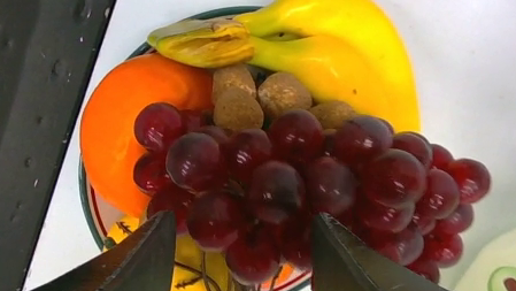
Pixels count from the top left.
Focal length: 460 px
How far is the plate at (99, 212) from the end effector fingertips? 14.0 centimeters
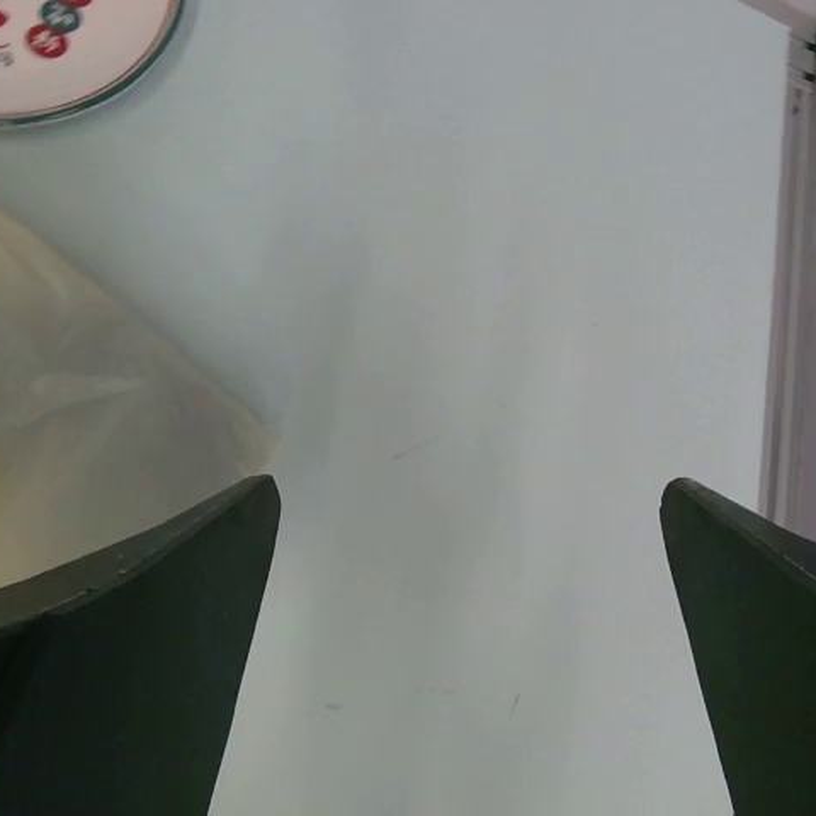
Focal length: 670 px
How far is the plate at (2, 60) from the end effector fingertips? 34.6 centimeters
